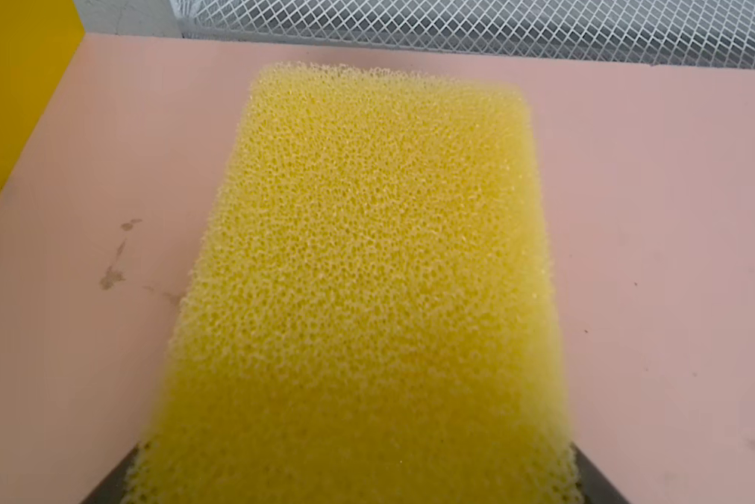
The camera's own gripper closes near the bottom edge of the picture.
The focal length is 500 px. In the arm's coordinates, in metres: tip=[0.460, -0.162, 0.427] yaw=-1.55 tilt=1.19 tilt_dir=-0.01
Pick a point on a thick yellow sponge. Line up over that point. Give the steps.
Thick yellow sponge: at (374, 313)
Where the gripper would land: (348, 471)
Gap right in the image ≈ 0.002 m
Gap up in the image ≈ 0.015 m
Image right, in the arm's axes = (cos(yaw), sin(yaw)) = (cos(-1.55), sin(-1.55)) = (0.021, -1.000)
Image up, in the arm's axes = (-sin(yaw), cos(yaw)) = (1.000, 0.021)
Move = gap right × image right + gap up × image up = 0.002 × (0.021, -1.000) + 0.015 × (1.000, 0.021) = (0.015, -0.002) m
Target = tip + move = (0.460, -0.162) + (0.015, -0.002) = (0.475, -0.164) m
Length of the move = √(0.015² + (-0.002)²) = 0.015 m
Lined up before the move (within 0.02 m)? 0.015 < 0.02, so yes
